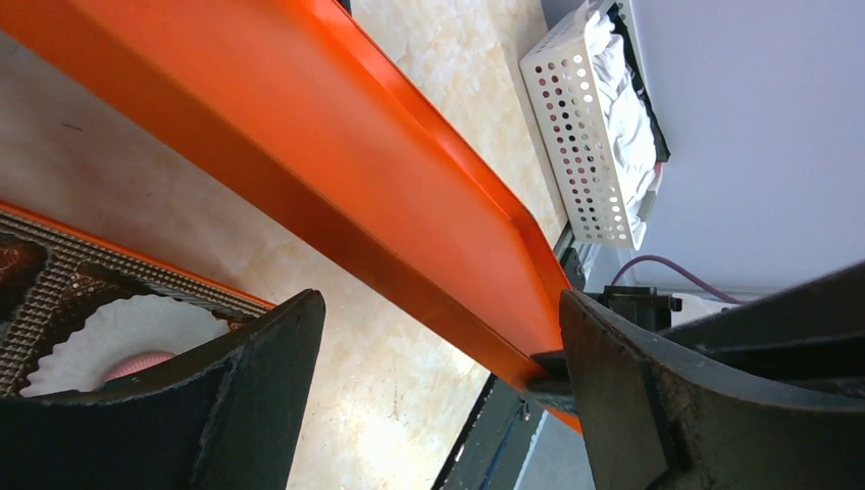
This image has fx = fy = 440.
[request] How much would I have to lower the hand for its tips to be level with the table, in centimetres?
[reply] 15.1 cm.
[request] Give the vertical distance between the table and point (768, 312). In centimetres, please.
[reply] 24.0 cm.
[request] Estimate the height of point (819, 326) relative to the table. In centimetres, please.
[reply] 25.0 cm.
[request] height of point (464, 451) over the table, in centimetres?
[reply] 0.0 cm.
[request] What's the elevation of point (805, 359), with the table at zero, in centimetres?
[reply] 24.8 cm.
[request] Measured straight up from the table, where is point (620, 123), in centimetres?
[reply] 8.6 cm.
